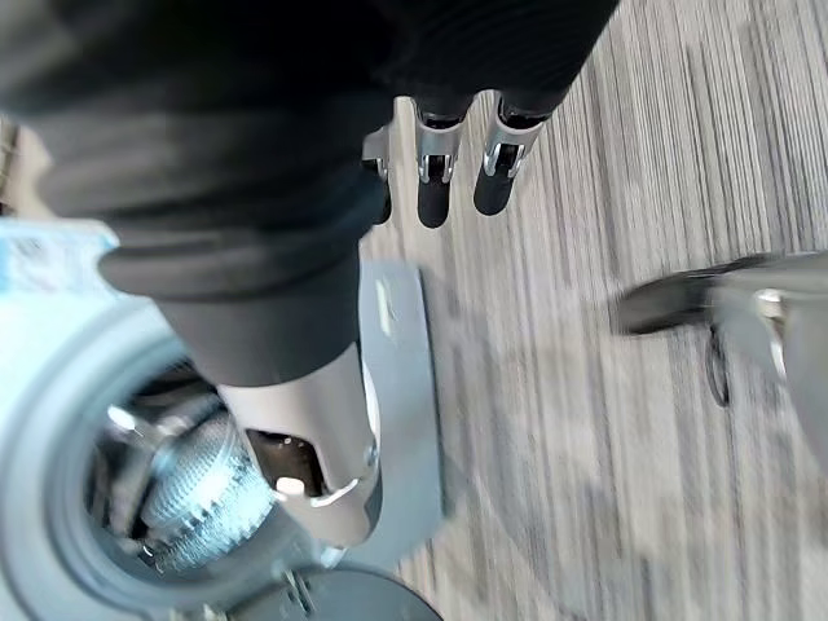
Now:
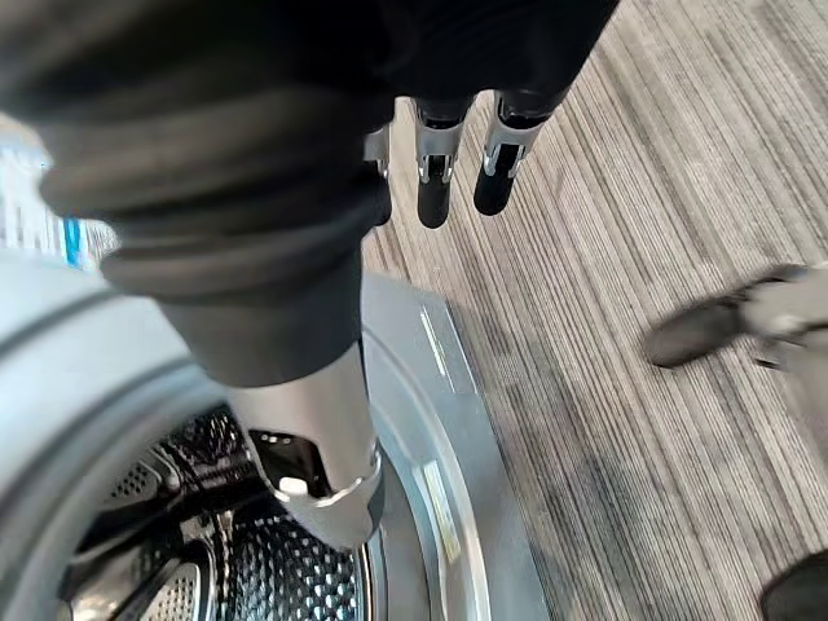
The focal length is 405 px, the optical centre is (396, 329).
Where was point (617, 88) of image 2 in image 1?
[594, 98]
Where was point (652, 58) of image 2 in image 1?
[631, 71]
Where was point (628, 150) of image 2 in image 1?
[584, 162]
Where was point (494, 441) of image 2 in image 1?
[431, 384]
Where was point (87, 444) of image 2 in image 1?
[126, 365]
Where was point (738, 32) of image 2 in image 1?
[716, 53]
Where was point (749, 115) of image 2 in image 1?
[696, 147]
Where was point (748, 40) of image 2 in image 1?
[723, 63]
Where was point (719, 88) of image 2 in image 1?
[679, 113]
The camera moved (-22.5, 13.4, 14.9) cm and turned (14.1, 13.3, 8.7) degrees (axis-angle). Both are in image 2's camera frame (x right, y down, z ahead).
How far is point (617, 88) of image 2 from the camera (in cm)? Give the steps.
Match in image 1: (594, 98)
Lens distortion: small
With the camera's turn undone = (594, 98) rotated by (-14.1, -13.3, -8.7) degrees = (451, 211)
Disparity in x = 451 − 617 = -166 px
Pixels from centre = 451 − 396 = 55 px
Depth = (focal length × move right − pixels from centre × move ahead) ÷ disparity = (405 × (-22.5) − 55 × 14.9) ÷ (-166) = (-9112.5 − 819.5) ÷ (-166) = -9932 ÷ (-166) = 59.8 cm
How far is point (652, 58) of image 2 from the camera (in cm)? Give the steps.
Match in image 1: (631, 71)
Lens distortion: small
With the camera's turn undone = (631, 71) rotated by (-14.1, -13.3, -8.7) degrees = (474, 190)
Disparity in x = 474 − 652 = -178 px
Pixels from centre = 474 − 396 = 78 px
Depth = (focal length × move right − pixels from centre × move ahead) ÷ disparity = (405 × (-22.5) − 78 × 14.9) ÷ (-178) = (-9112.5 − 1162.2) ÷ (-178) = -10274.7 ÷ (-178) = 57.7 cm
